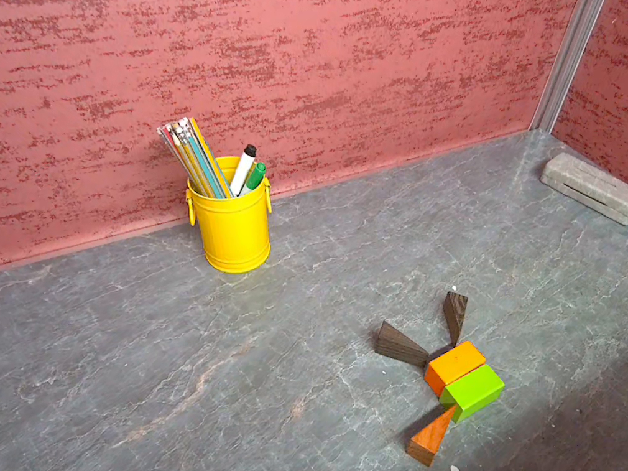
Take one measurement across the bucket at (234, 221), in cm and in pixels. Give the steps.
Actual size ~ 8.7 cm
Opposite edges: (199, 229), (267, 224)
Size in pixels = sqrt((267 - 199)**2 + (229 - 224)**2) = 68 px
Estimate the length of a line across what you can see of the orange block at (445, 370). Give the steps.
Actual size ~ 6.7 cm
Opposite edges: (428, 383), (475, 349)
Size in pixels = sqrt((475 - 428)**2 + (383 - 349)**2) = 58 px
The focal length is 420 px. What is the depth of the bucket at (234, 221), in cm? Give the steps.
Distance = focal length * actual size / size in pixels = 420 * 8.7 / 68 = 53.7 cm
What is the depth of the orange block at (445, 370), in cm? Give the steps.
Distance = focal length * actual size / size in pixels = 420 * 6.7 / 58 = 48.5 cm
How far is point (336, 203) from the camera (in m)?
0.698
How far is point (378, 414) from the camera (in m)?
0.453
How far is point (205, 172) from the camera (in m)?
0.506
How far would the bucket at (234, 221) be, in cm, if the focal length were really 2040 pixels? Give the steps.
Distance = focal length * actual size / size in pixels = 2040 * 8.7 / 68 = 261.0 cm
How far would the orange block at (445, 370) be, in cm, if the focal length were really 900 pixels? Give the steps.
Distance = focal length * actual size / size in pixels = 900 * 6.7 / 58 = 104.0 cm
